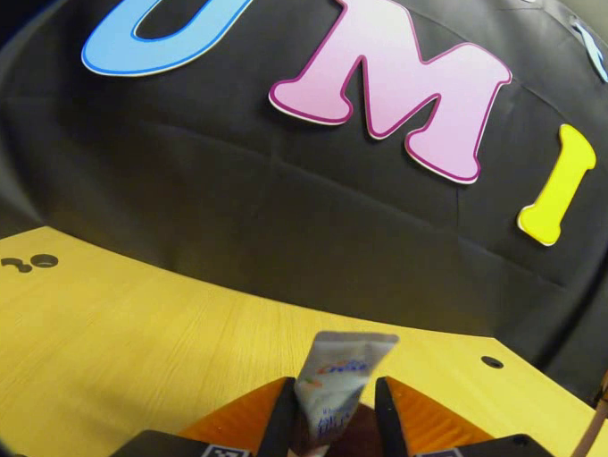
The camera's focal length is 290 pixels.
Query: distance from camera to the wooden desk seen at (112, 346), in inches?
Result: 9.1 in
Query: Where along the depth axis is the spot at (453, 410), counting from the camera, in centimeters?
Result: 25.4 cm
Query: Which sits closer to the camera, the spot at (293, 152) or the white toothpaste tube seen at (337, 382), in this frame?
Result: The white toothpaste tube seen at (337, 382)
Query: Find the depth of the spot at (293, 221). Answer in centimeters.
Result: 42.4 cm
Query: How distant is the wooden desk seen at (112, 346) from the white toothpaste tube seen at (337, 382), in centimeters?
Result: 26.3 cm
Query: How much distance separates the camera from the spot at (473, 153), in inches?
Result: 15.1 in
